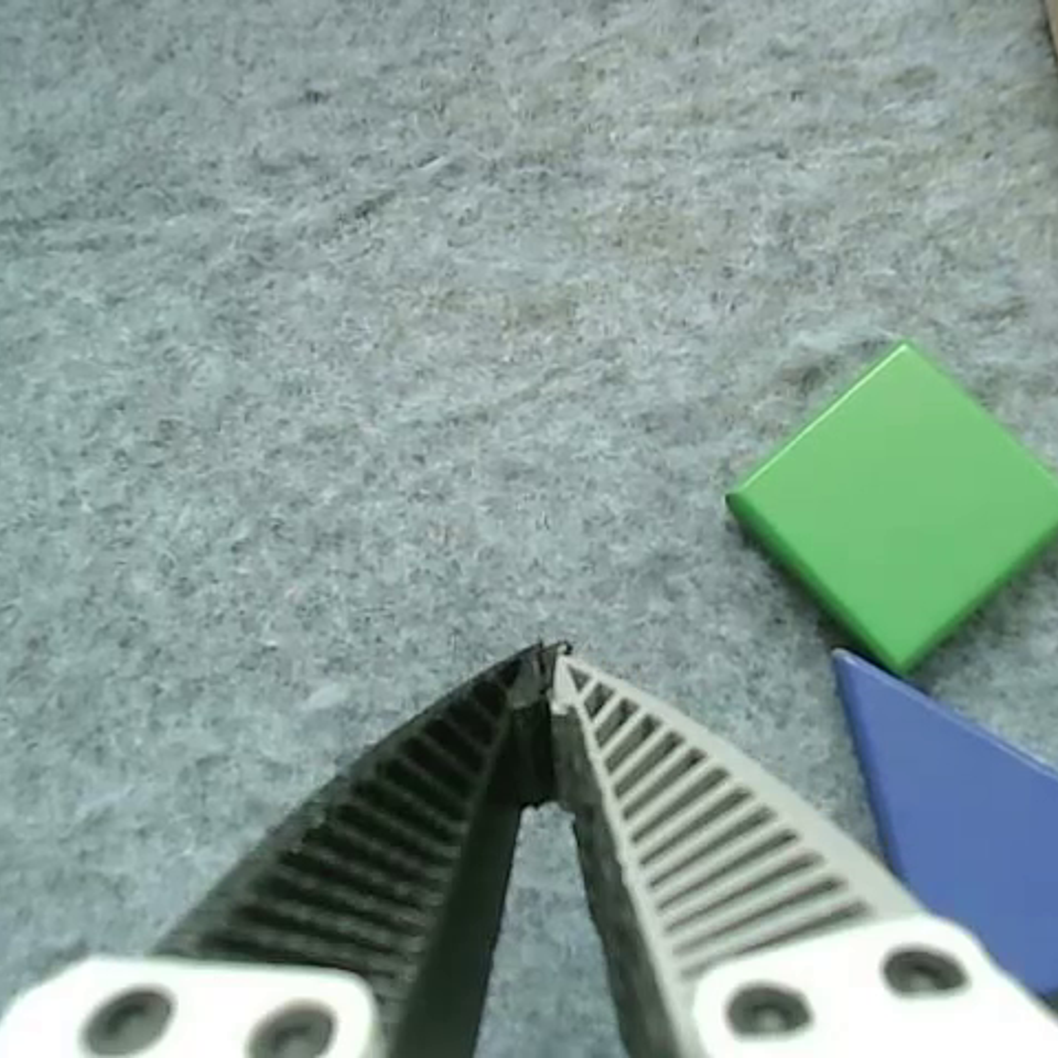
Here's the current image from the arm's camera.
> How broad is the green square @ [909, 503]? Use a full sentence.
The estimated width of the green square @ [909, 503] is 3.5 cm.
